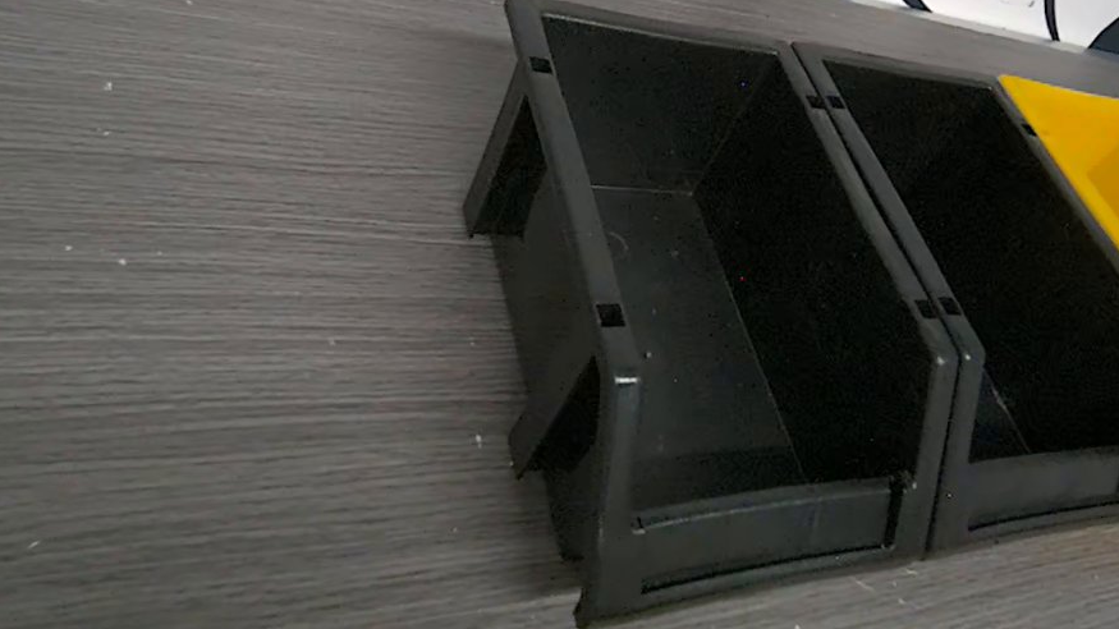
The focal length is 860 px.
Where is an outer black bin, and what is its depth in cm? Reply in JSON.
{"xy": [738, 358], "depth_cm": 33.9}
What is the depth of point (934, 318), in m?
0.271
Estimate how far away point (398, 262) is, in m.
0.306
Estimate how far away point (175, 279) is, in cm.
26.9
